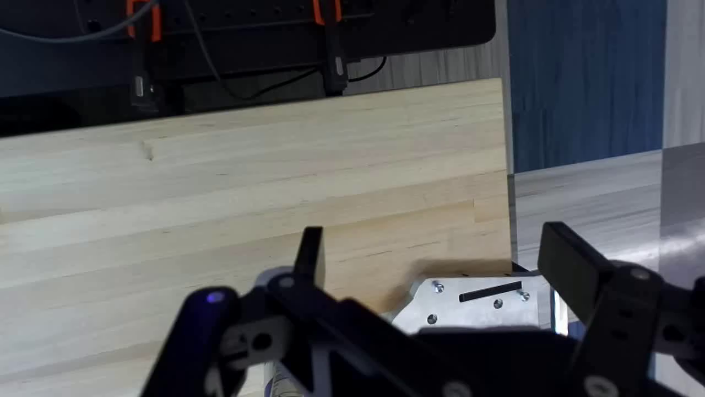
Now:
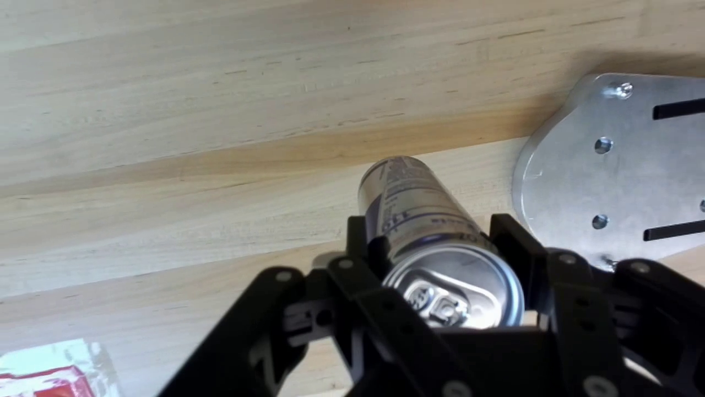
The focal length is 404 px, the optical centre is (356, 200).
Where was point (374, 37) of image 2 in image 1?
[286, 260]
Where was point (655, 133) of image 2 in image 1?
[461, 309]
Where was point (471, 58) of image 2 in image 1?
[348, 269]
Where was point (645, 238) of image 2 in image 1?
hidden
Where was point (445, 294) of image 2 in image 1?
out of view
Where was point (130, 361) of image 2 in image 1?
out of view
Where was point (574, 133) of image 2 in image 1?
[414, 311]
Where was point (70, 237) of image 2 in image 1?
out of view
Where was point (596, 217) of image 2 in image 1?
hidden
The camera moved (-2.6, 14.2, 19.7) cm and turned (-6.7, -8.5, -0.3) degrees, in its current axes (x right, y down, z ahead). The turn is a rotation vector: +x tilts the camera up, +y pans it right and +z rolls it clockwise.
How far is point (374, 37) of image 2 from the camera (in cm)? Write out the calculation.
Same point in image 1: (286, 260)
Lens distortion: small
Without the rotation = (286, 260) rotated by (6.7, 8.5, 0.3) degrees = (347, 212)
Parallax in y = 212 - 37 = 175 px
Pixels from centre = 212 - 200 = 12 px
Depth = (focal length * move down - pixels from centre * move ahead) / parallax = (404 * 14.2 - 12 * 19.7) / 175 = (5736.8 - 236.4) / 175 = 5500.4 / 175 = 31.4 cm
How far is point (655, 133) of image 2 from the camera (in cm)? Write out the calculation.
Same point in image 1: (461, 309)
Lens distortion: small
Without the rotation = (461, 309) rotated by (6.7, 8.5, 0.3) degrees = (524, 264)
Parallax in x = 524 - 655 = -131 px
Pixels from centre = 524 - 356 = 168 px
Depth = (focal length * move right - pixels from centre * move ahead) / parallax = (404 * (-2.6) - 168 * 19.7) / (-131) = (-1050.4 - 3309.6) / (-131) = -4360 / (-131) = 33.3 cm
